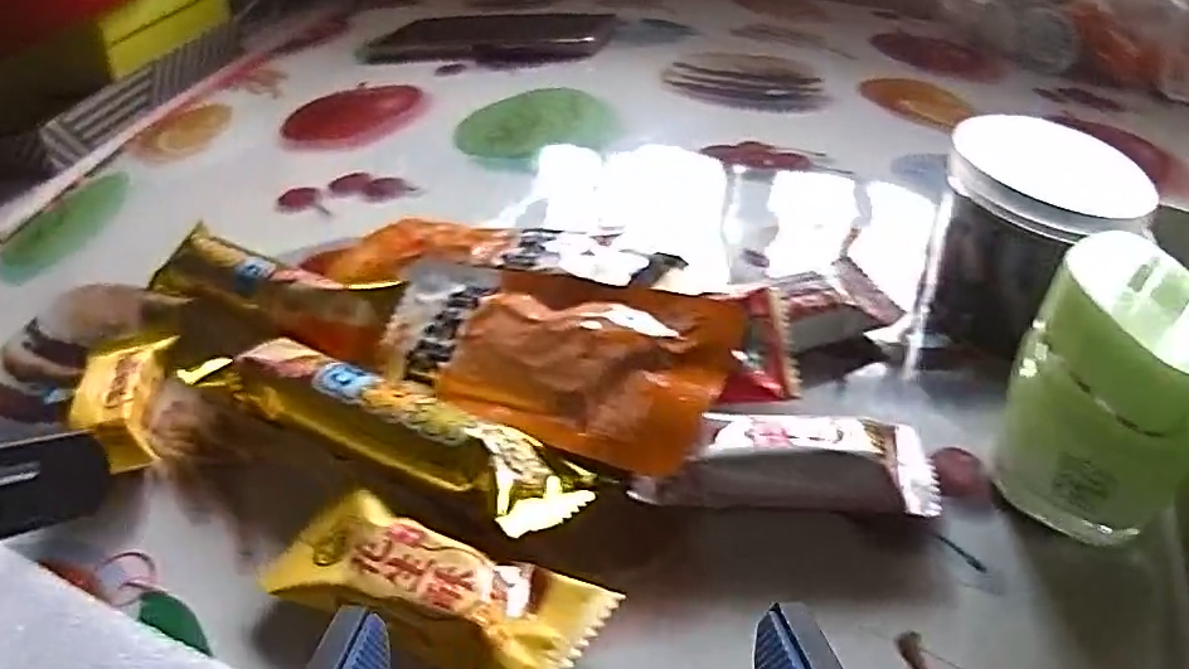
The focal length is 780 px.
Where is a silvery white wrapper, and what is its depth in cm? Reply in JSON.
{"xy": [801, 464], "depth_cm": 17.8}
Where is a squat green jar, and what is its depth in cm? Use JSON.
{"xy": [1109, 401], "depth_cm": 14.2}
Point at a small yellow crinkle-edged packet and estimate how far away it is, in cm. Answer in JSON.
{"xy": [441, 590], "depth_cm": 15.9}
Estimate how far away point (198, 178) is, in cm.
37.3
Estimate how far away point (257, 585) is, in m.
0.187
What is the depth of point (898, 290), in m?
0.251
